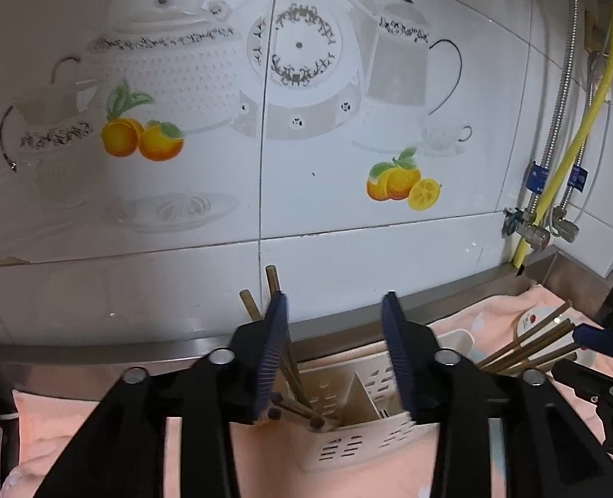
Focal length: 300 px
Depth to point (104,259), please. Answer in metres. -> Close to 0.215 m.
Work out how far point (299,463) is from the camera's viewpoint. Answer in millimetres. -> Estimated at 253 mm.
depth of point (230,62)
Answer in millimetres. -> Depth: 175 mm.
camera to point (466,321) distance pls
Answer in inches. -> Close to 16.5 in.
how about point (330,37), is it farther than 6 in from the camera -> yep
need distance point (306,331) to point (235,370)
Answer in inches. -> Somewhere around 9.6 in.
